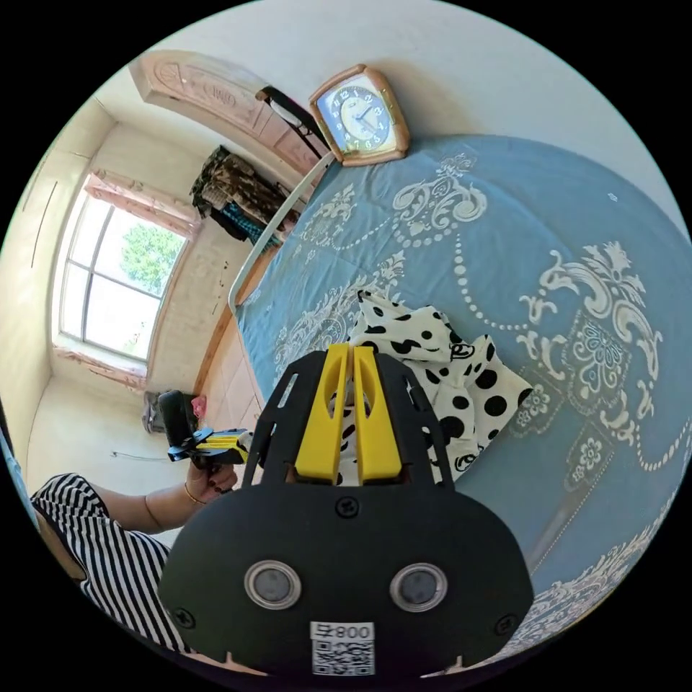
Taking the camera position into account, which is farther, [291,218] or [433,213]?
[291,218]

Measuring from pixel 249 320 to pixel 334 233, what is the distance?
463mm

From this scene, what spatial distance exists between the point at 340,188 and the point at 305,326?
0.56 m

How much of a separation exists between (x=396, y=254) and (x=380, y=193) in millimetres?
262

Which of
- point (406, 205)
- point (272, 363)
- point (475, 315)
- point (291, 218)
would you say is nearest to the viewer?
point (475, 315)

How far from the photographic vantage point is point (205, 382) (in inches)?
119.52

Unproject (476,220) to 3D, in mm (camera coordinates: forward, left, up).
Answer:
(278, -239, 240)

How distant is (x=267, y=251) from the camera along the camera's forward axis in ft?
7.54

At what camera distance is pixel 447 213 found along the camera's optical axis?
321 millimetres

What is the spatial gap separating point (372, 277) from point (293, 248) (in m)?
0.45

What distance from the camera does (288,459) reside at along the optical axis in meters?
0.06

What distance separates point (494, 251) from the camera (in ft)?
0.82

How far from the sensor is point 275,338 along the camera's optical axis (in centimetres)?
58.3

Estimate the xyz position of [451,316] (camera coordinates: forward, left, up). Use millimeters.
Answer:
(282, -162, 54)

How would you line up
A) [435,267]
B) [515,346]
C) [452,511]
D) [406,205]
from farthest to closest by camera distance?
[406,205]
[435,267]
[515,346]
[452,511]

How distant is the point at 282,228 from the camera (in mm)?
1751

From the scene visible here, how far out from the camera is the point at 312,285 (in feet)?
1.77

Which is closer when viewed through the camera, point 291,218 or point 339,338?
point 339,338

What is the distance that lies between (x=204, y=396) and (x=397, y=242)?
11.587 ft

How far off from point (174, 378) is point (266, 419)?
162.82 inches

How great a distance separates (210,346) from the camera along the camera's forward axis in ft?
9.70

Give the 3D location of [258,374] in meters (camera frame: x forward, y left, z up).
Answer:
(0.591, 0.270, -0.071)
